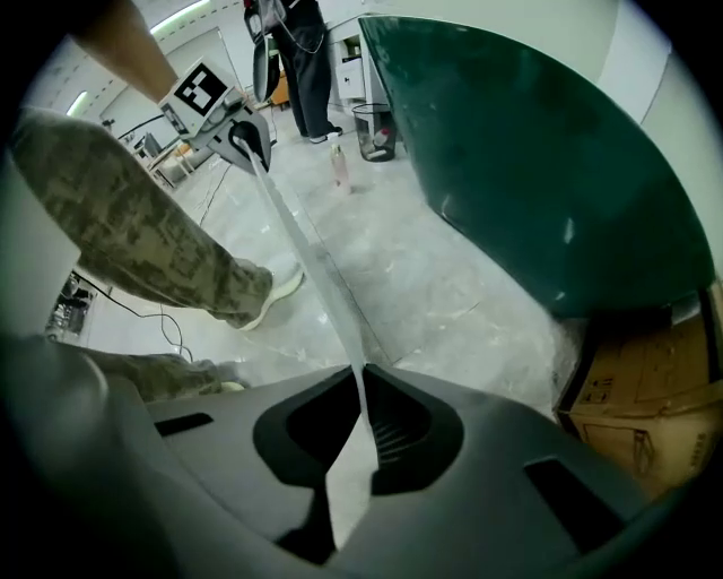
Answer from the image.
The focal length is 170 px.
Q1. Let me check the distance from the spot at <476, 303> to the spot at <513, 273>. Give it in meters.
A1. 0.185 meters.

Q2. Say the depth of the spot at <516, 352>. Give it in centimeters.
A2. 39.8 centimeters.

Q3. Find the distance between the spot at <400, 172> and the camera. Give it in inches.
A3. 30.0 inches.

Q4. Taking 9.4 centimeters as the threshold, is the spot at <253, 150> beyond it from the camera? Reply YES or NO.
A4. YES.

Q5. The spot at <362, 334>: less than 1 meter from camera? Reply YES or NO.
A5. YES.

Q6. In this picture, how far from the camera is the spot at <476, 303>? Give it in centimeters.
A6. 47.2 centimeters.

